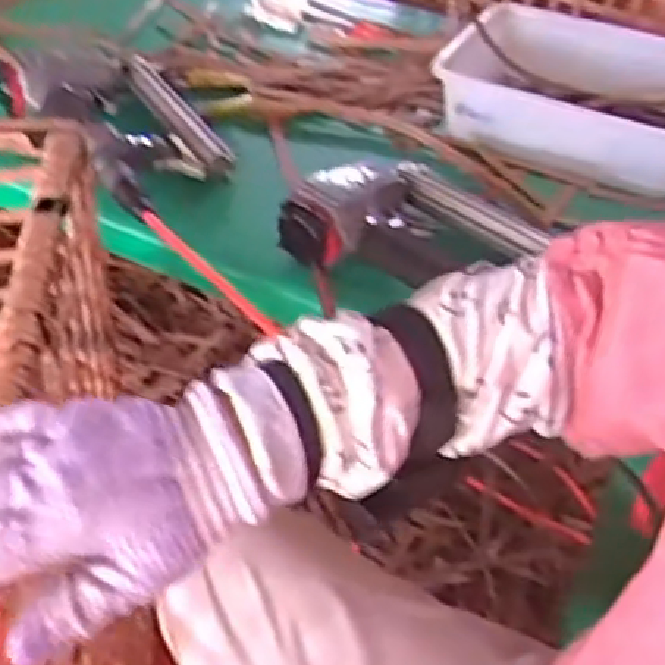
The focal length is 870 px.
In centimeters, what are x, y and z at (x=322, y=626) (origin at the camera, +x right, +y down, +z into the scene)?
(-0.6, 18.6, 55.5)

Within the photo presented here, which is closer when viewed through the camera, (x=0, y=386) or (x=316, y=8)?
(x=0, y=386)

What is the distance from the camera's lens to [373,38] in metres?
1.009

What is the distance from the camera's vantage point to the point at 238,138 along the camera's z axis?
0.849 m

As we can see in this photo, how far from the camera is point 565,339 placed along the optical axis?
1.240ft

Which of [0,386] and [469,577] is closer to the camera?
[0,386]

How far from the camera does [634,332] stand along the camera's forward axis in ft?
1.150

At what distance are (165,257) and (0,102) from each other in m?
0.288

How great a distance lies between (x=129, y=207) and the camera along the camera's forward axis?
745mm

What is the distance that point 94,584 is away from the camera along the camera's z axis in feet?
1.101

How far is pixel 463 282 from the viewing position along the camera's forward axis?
413 millimetres

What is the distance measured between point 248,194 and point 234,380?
1.446 feet

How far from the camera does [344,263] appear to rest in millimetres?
692

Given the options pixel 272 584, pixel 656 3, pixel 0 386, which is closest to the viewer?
pixel 0 386

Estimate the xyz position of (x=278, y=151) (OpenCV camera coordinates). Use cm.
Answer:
(-5.3, -17.6, 84.6)

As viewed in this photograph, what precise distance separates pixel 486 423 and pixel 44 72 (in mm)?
666

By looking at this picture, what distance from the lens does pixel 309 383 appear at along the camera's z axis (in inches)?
14.15

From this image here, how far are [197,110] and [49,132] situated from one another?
0.295m

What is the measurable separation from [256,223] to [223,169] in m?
0.080

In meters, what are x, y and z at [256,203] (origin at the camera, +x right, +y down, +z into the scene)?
(-0.067, -0.114, 0.768)

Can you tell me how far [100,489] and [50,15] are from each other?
3.040ft

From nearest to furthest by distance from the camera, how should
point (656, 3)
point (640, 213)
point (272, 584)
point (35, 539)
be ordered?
point (35, 539) → point (272, 584) → point (640, 213) → point (656, 3)

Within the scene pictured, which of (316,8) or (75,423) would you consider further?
(316,8)
